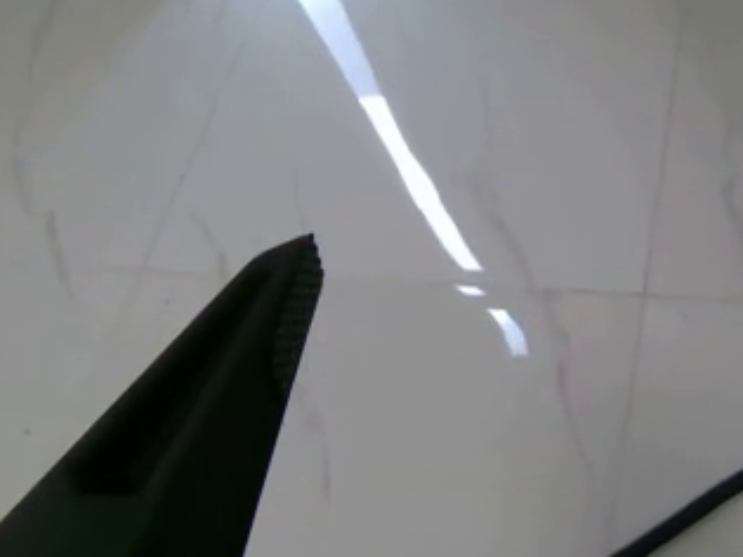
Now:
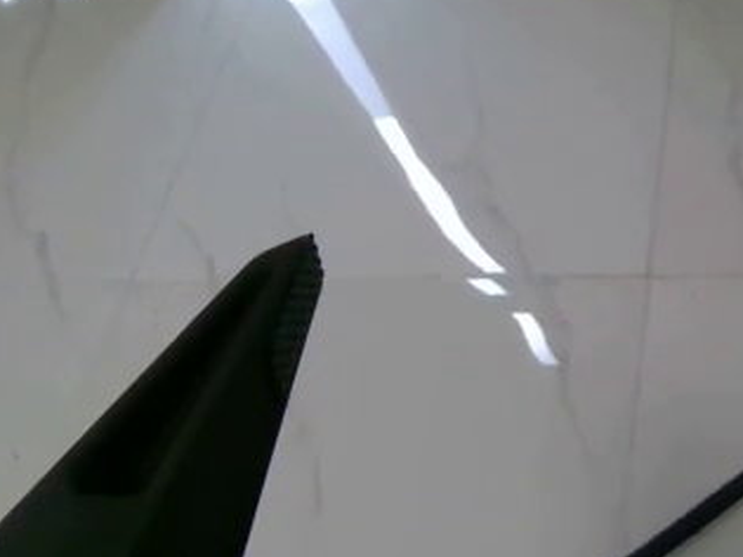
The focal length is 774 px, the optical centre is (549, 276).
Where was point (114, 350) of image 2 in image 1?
[124, 335]
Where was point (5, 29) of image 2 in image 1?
[10, 4]
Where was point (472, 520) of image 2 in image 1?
[474, 513]
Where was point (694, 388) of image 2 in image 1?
[682, 402]
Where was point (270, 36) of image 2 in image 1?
[282, 35]
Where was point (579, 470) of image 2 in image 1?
[574, 472]
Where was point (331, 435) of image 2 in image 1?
[340, 428]
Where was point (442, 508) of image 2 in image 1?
[445, 501]
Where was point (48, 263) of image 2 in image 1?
[56, 245]
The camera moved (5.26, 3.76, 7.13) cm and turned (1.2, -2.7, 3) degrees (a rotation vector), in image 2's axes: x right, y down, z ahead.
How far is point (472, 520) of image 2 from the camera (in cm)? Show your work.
In image 1: (474, 513)
Lens distortion: small
Without the rotation = (474, 513) rotated by (-1.2, 2.7, -3) degrees = (523, 533)
Shift in x = 523 - 472 = 51 px
Pixels from centre = 523 - 549 = -26 px
Depth = (focal length * move right - pixels from centre * move ahead) / shift = (774 * 5.26 - (-26) * 7.13) / 51 = (4071.24 - (-185.38)) / 51 = 4256.62 / 51 = 83.5 cm
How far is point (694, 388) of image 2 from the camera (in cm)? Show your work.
In image 1: (682, 402)
Lens distortion: small
Without the rotation = (682, 402) rotated by (-1.2, 2.7, -3) degrees = (727, 412)
Shift in x = 727 - 694 = 33 px
Pixels from centre = 727 - 549 = 178 px
Depth = (focal length * move right - pixels from centre * move ahead) / shift = (774 * 5.26 - 178 * 7.13) / 33 = (4071.24 - 1269.14) / 33 = 2802.1 / 33 = 84.9 cm
